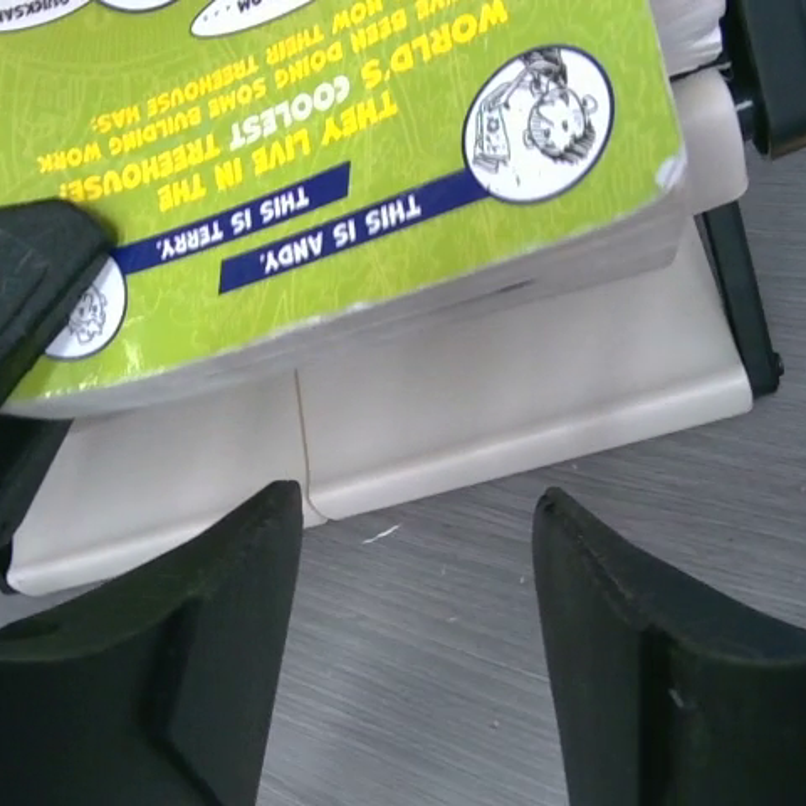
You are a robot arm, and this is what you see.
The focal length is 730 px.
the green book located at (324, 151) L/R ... left
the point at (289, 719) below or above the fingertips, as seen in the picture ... below
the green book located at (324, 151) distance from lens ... 0.12 metres
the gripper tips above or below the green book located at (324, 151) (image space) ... below
